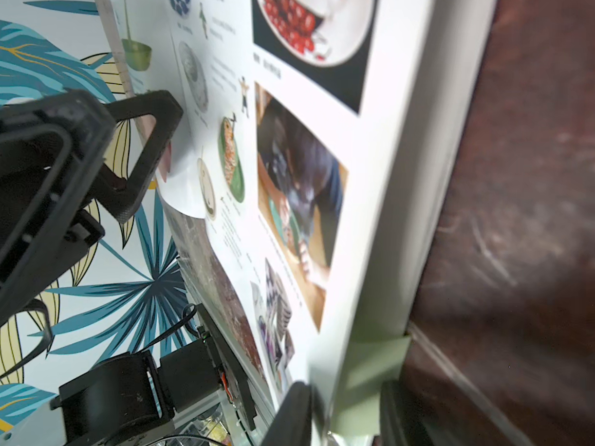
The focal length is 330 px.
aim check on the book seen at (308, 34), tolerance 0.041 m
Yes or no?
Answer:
No.
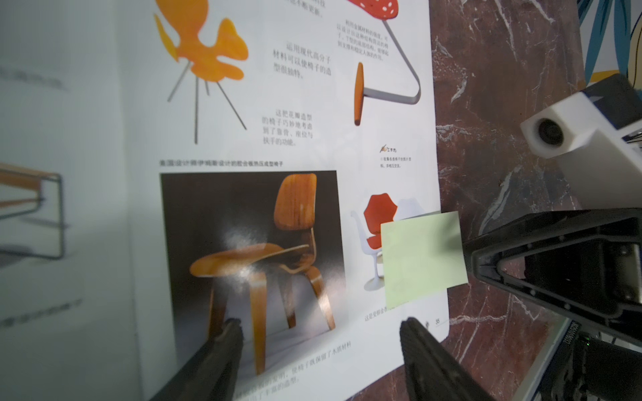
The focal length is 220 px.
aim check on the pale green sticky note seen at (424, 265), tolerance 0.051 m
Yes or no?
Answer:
No.
